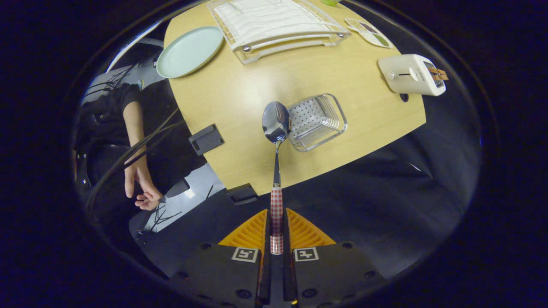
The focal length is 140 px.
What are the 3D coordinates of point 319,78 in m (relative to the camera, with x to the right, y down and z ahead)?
(0.095, -0.210, 0.258)

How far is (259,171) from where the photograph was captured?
1.114 feet

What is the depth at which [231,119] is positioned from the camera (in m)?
0.281

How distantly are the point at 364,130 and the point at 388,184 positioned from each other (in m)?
0.435

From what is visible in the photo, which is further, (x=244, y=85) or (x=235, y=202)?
(x=235, y=202)

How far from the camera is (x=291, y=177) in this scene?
358mm

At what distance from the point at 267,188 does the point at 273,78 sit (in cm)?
31.2

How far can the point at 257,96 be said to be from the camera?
0.868ft

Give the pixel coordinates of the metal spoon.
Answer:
(275,171)

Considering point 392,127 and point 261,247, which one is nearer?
point 261,247

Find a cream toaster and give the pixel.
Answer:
[411,75]

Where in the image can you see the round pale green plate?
[190,51]

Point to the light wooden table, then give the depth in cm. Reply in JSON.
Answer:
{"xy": [240, 98], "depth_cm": 26.4}

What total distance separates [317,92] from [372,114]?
0.183 meters

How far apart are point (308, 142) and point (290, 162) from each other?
7.5 cm

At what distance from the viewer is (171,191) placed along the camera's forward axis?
448mm

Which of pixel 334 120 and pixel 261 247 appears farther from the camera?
pixel 334 120

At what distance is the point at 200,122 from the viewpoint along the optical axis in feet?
0.899

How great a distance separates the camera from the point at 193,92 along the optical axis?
0.238 meters

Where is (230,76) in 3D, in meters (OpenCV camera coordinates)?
(-0.104, -0.205, 0.237)

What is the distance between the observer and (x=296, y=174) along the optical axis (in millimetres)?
356

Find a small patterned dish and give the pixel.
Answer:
[369,32]
